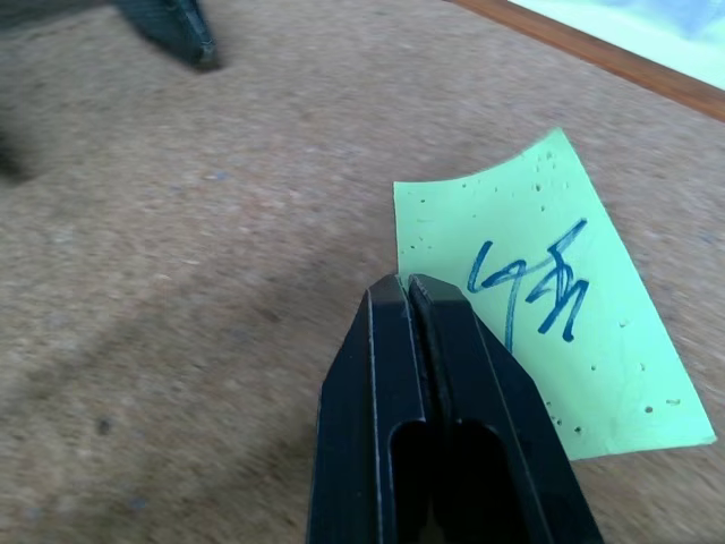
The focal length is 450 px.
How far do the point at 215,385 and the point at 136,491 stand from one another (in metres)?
0.023

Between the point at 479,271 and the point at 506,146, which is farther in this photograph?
the point at 506,146

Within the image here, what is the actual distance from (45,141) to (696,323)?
18.3 cm

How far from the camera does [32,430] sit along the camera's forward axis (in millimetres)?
83

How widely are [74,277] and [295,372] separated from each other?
2.27 inches

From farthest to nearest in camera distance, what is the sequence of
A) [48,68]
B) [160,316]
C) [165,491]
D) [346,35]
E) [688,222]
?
[346,35] → [48,68] → [688,222] → [160,316] → [165,491]

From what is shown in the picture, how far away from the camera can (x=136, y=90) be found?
148mm

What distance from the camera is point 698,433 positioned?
0.091 m

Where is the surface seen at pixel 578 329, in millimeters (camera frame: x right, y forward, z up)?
(50, 99, -13)

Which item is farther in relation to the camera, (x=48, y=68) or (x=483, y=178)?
(x=48, y=68)

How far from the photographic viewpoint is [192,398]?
89 mm

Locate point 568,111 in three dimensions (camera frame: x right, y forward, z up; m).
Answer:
(0.075, 0.158, 0.057)

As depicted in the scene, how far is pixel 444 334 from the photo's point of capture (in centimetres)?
7.3

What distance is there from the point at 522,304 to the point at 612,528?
0.151 feet

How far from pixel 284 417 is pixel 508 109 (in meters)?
0.129

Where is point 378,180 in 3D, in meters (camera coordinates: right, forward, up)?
(0.006, 0.130, 0.026)

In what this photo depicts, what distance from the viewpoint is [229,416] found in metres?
0.088

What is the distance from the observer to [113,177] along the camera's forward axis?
0.124 m

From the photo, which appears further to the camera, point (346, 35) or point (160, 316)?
point (346, 35)

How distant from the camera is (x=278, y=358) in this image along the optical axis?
0.095 meters

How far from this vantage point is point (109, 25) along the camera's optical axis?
17.1 centimetres

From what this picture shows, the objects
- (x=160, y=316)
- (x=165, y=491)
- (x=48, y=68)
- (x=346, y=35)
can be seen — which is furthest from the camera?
(x=346, y=35)

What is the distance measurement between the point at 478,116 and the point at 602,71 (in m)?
0.067
